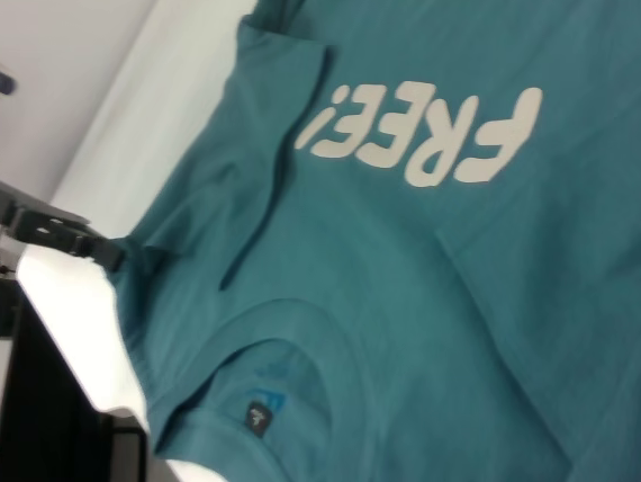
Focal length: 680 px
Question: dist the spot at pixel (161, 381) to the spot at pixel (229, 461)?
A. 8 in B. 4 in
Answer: B.

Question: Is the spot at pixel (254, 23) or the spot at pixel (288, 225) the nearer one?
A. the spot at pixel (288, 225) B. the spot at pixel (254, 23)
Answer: A.

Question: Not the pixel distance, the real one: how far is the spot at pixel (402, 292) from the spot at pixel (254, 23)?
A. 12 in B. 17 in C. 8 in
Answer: A.

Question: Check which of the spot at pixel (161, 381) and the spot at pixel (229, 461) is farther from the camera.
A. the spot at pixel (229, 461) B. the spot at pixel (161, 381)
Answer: B.

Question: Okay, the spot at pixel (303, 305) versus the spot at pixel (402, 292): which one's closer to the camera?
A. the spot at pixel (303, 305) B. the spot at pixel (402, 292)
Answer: B.

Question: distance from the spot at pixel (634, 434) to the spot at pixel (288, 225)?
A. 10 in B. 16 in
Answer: A.

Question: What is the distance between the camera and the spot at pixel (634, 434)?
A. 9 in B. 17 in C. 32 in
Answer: A.

